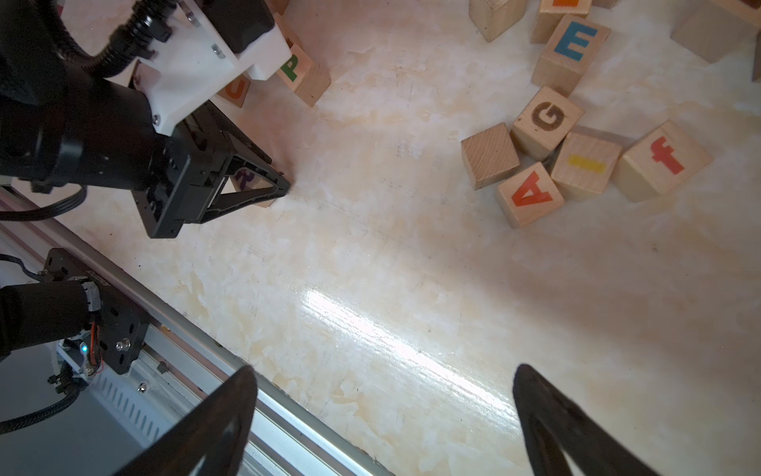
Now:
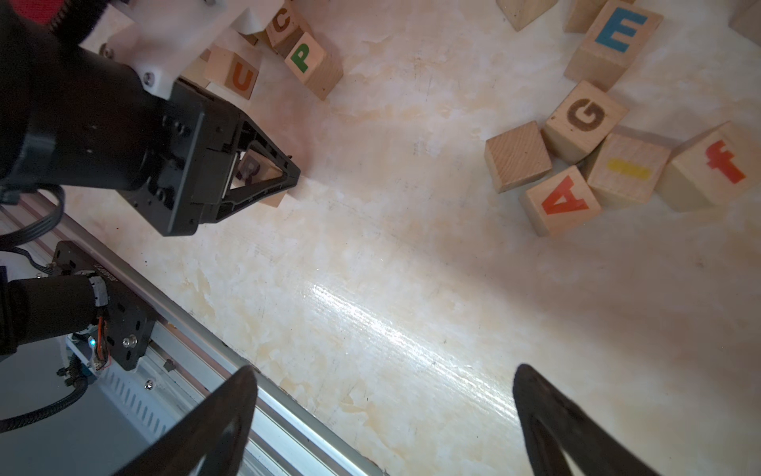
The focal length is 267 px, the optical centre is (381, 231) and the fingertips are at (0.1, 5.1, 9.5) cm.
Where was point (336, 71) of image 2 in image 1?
[324, 79]
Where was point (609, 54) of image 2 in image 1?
[566, 62]
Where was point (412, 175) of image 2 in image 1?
[396, 176]
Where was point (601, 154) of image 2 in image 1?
[562, 151]
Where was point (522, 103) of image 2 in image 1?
[494, 107]
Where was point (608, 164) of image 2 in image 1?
[569, 159]
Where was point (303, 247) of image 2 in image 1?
[294, 246]
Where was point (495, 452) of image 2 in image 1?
[478, 434]
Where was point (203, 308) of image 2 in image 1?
[197, 308]
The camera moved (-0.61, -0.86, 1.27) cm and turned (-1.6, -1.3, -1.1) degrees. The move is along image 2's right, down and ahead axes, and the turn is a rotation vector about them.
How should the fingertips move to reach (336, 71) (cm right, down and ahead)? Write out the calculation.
Same point in image 1: (324, 79)
Lens distortion: small
With the camera's turn undone = (324, 79) rotated by (1.6, 1.3, 1.1) degrees = (332, 69)
Disparity in x = 332 - 336 = -4 px, too small to triangulate
Estimated depth ≈ 22.9 cm
Right of the camera ≈ -3.9 cm
Down from the camera ≈ -12.8 cm
From the fingertips = (right, down, depth) - fingertips = (-3.9, -12.8, 22.9) - (0.1, 5.1, 9.5) = (-4.0, -17.9, 13.4) cm
Between the fingers? no
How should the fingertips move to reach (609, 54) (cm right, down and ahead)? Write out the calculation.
Same point in image 1: (566, 62)
Lens distortion: small
With the camera's turn undone = (566, 62) rotated by (1.6, 1.3, 1.1) degrees = (582, 52)
Disparity in x = 582 - 609 = -27 px
Pixels from centre = 582 - 381 = 201 px
Depth = (focal length * move right - pixels from centre * move ahead) / disparity = (267 * (-0.61) - 201 * 1.27) / (-27) = (-162.87 - 255.27) / (-27) = -418.14 / (-27) = 15.5 cm
Right of the camera ≈ 13.3 cm
Down from the camera ≈ -9.6 cm
From the fingertips = (right, down, depth) - fingertips = (13.3, -9.6, 15.5) - (0.1, 5.1, 9.5) = (13.2, -14.7, 6.0) cm
Between the fingers? no
